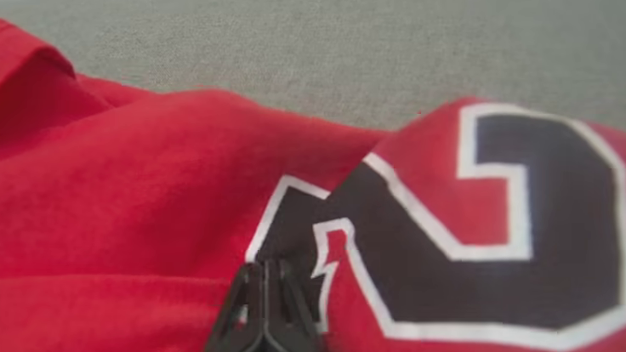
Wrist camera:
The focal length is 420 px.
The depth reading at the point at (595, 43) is 150 millimetres.
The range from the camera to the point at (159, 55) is 194 millimetres.
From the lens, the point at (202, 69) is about 177 millimetres away.
